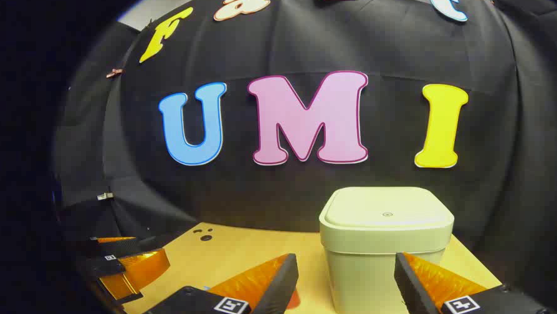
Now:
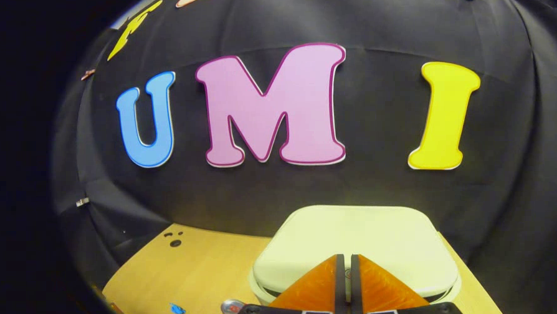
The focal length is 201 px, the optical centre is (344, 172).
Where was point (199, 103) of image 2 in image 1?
[247, 112]
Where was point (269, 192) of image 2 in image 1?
[305, 186]
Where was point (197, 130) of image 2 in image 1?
[242, 134]
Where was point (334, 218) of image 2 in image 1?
[368, 191]
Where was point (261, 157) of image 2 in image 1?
[302, 157]
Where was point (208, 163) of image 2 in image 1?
[254, 161]
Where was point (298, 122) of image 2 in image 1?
[332, 130]
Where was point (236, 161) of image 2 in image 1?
[280, 161]
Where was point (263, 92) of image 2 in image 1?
[306, 107]
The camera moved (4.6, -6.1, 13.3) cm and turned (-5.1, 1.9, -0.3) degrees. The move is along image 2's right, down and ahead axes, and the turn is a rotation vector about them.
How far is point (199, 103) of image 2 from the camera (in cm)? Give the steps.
Same point in image 1: (247, 112)
Lens distortion: too large to triangulate
Estimated depth ≈ 35.2 cm
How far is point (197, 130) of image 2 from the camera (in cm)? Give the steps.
Same point in image 1: (242, 134)
Lens distortion: too large to triangulate
Estimated depth ≈ 38.2 cm
